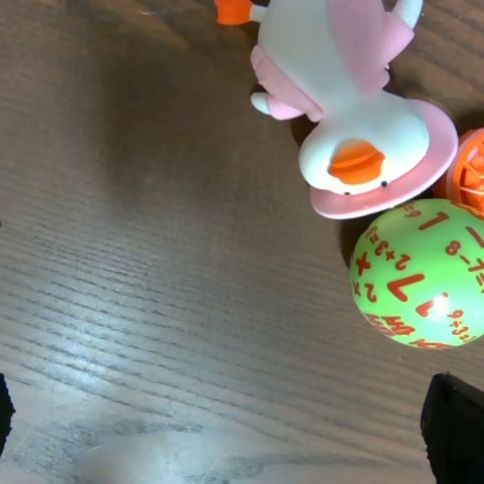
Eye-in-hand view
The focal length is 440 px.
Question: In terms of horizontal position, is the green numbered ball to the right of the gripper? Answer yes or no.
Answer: Yes.

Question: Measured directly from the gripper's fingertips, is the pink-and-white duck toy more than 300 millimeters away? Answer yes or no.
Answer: No.

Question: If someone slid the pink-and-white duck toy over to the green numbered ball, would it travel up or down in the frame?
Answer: Down.

